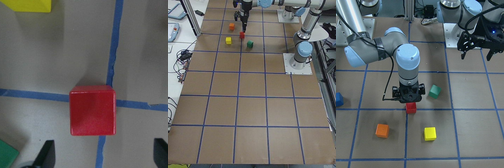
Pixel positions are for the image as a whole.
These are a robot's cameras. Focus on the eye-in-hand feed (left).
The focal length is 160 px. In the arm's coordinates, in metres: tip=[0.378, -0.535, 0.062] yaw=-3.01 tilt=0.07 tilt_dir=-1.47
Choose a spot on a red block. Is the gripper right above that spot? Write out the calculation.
Red block: at (92, 110)
Going straight down, the gripper lands at: (101, 136)
Gap right in the picture ≈ -0.009 m
Gap up in the picture ≈ 0.029 m
Picture right, in the arm's axes = (cos(yaw), sin(yaw)) = (cos(-3.01), sin(-3.01)) = (-0.991, -0.131)
Picture up, in the arm's axes = (-sin(yaw), cos(yaw)) = (0.131, -0.991)
Move = gap right × picture right + gap up × picture up = -0.009 × (-0.991, -0.131) + 0.029 × (0.131, -0.991) = (0.013, -0.028) m
Target = tip + move = (0.378, -0.535) + (0.013, -0.028) = (0.391, -0.563) m
Distance to move = √(0.013² + (-0.028)²) = 0.031 m
Lined up (within 0.02 m)? 0.031 ≥ 0.02, so no
